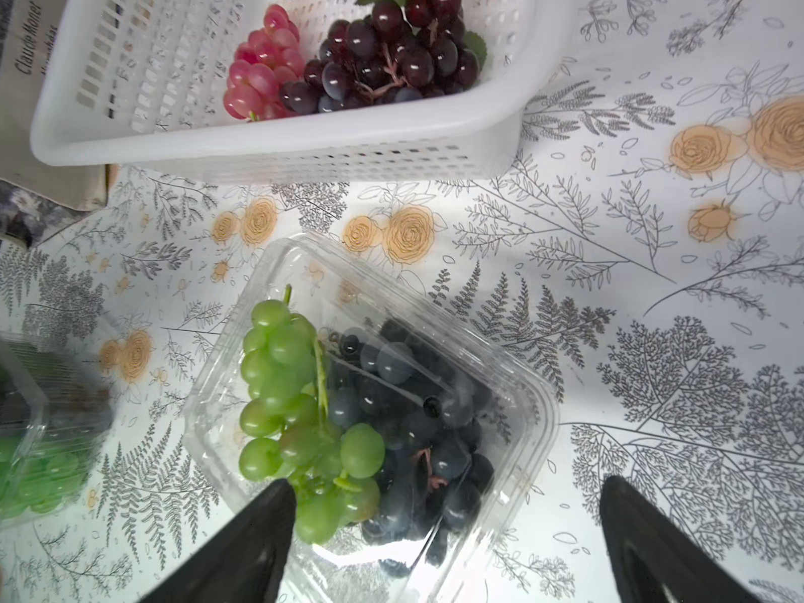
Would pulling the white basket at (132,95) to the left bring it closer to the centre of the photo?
no
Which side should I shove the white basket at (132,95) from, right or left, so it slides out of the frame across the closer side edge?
right
